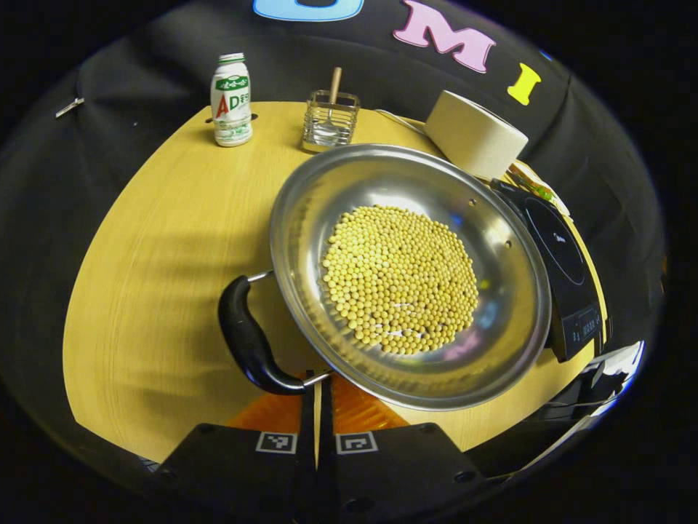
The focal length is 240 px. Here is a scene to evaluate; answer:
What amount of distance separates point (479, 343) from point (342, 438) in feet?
0.61

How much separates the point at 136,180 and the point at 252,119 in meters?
0.28

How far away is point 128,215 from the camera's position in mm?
185

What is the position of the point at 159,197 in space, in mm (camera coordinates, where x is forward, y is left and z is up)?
(211, 235, 97)

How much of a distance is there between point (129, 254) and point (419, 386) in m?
0.30

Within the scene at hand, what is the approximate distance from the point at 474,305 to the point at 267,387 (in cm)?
21.8

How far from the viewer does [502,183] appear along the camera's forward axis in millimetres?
322

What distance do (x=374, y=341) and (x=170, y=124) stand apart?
78.0 centimetres

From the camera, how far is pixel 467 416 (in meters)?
0.16

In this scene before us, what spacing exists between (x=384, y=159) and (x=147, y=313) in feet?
0.94

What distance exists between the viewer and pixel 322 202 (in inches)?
7.99

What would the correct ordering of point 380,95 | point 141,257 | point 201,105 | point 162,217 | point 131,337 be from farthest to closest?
1. point 380,95
2. point 201,105
3. point 162,217
4. point 141,257
5. point 131,337

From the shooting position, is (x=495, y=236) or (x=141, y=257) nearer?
(x=141, y=257)

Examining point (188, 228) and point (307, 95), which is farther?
point (307, 95)

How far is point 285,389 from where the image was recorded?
9.0 centimetres

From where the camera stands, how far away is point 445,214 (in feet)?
0.87

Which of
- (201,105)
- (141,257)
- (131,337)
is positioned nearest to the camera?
(131,337)

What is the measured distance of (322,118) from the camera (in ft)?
0.90

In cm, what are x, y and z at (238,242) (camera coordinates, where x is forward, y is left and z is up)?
(20.8, 10.7, 2.2)

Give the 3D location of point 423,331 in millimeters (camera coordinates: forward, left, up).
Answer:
(191, -68, -69)

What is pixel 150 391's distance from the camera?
10.7cm

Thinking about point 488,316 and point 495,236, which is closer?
point 488,316

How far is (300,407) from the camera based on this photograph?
0.09 meters
